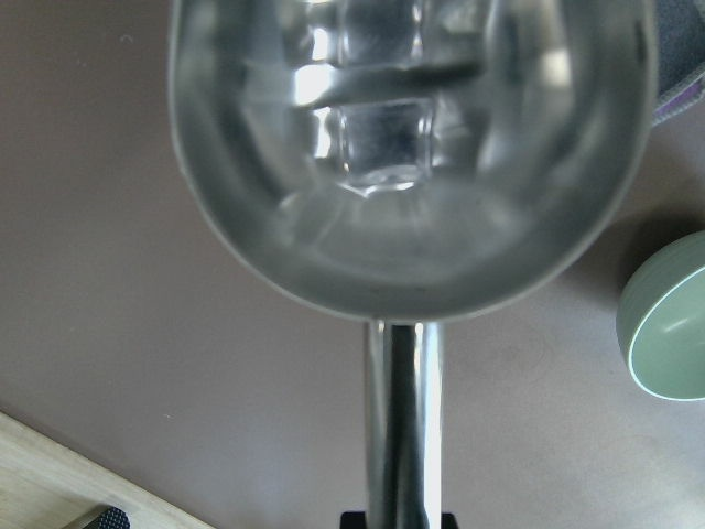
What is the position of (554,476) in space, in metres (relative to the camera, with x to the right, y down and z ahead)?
(0.200, 0.213, 0.507)

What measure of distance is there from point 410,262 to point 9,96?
257mm

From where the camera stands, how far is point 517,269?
0.14 m

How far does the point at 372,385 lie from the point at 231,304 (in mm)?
267

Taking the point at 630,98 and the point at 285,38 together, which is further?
the point at 630,98

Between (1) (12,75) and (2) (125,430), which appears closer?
(1) (12,75)

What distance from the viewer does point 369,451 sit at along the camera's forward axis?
0.11 metres

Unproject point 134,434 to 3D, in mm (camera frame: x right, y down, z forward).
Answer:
(-184, 144, 427)

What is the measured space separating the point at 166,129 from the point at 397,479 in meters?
0.24

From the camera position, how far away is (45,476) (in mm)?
425

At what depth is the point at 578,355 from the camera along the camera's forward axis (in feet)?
1.35

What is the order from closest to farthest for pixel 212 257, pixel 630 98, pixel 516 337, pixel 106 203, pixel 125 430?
pixel 630 98
pixel 106 203
pixel 212 257
pixel 516 337
pixel 125 430

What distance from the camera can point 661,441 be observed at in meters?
0.48

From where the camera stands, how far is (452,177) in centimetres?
13.0

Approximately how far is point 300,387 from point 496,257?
0.30 m

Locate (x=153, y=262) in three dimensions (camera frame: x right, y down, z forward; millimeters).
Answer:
(-131, 0, 333)

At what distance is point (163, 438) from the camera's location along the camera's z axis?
1.418 ft

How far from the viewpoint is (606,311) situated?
0.39 metres

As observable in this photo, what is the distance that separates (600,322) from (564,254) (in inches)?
9.41

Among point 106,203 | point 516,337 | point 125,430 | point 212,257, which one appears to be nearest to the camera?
point 106,203

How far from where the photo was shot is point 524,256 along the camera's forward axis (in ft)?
0.47

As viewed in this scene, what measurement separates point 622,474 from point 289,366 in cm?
36.8

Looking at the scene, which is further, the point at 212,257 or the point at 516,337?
the point at 516,337
